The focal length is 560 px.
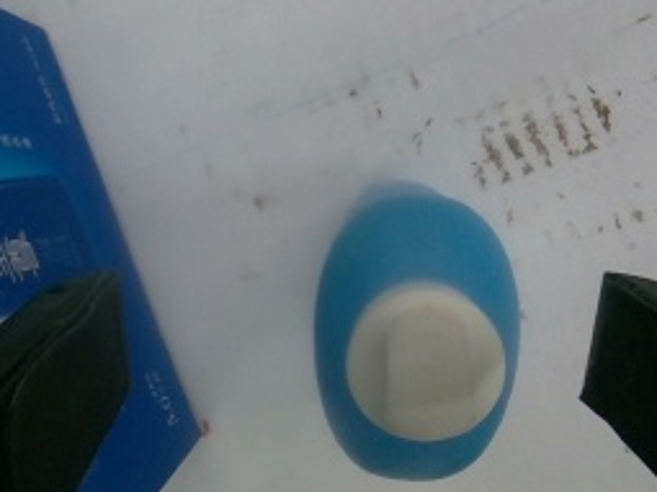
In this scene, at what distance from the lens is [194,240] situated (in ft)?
1.02

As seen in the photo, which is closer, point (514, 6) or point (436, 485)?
point (514, 6)

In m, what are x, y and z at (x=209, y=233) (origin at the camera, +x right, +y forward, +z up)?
(-0.066, 0.310, 0.007)

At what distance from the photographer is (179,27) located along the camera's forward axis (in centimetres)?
29.9

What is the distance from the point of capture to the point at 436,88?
0.29 meters

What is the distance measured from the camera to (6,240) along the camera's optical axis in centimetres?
21.0

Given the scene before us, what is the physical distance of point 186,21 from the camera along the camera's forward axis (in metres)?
0.30

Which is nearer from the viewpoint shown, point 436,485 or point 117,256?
point 117,256

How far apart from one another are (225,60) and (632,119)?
0.691ft

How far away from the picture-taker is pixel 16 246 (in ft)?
0.71

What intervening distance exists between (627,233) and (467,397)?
0.22 metres

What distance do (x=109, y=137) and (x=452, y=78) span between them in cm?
18.8

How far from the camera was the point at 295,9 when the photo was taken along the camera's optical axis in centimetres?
29.4

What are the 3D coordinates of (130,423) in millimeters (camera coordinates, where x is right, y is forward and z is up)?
(-92, 253, -83)

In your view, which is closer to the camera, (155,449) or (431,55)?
(155,449)

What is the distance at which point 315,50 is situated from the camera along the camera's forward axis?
0.29 m

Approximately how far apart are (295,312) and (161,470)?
4.16 inches

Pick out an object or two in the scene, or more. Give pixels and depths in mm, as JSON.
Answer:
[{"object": "bottle", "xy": [418, 336], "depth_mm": 111}]
